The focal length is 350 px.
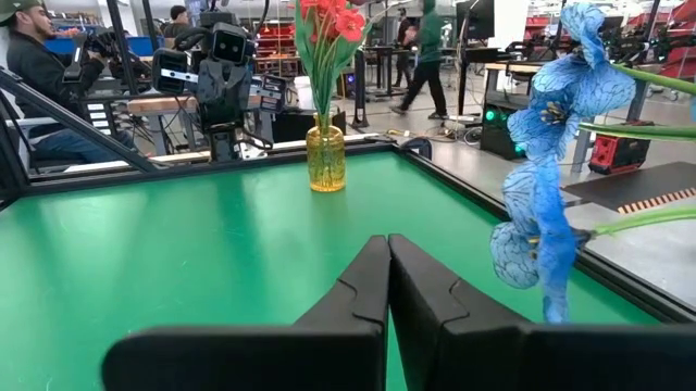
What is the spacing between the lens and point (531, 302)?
0.337m

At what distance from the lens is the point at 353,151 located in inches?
31.58

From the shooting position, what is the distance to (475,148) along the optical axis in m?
3.776

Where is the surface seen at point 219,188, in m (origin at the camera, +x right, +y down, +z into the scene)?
(-0.229, -0.009, 0.638)

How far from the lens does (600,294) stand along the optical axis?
0.344m

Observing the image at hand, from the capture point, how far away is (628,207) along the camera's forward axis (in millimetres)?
2204

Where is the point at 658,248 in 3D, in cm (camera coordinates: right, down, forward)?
(170.4, 29.9, 191.3)

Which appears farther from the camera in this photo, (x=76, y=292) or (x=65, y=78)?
(x=65, y=78)

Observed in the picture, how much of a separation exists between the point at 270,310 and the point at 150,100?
1926 millimetres

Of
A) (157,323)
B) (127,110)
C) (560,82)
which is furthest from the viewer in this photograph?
(127,110)

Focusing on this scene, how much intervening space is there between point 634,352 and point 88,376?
35.3 centimetres

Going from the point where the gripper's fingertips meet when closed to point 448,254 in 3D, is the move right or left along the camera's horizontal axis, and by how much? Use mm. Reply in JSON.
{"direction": "right", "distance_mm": 111}

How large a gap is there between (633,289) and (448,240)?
0.186 meters

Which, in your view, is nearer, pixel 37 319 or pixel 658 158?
pixel 37 319

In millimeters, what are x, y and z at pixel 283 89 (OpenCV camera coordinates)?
(-102, -169, 574)

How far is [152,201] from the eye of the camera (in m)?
0.588

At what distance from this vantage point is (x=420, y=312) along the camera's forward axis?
70 millimetres

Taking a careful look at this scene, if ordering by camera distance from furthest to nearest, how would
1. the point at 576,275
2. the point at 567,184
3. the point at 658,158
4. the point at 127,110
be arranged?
the point at 658,158
the point at 567,184
the point at 127,110
the point at 576,275

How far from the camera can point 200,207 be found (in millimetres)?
558

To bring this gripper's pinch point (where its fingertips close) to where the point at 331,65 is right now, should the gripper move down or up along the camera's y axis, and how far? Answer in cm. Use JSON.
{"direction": "up", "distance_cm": 20.5}

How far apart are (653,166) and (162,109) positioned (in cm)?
360.3

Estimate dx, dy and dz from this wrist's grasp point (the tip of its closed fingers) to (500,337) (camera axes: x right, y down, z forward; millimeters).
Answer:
(7, -2, -69)

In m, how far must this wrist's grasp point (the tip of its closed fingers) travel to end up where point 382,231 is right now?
0.364

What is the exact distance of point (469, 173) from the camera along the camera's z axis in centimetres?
307.7

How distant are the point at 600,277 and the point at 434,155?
3.282 meters

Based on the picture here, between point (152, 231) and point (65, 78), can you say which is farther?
point (65, 78)

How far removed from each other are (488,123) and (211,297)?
12.051 ft
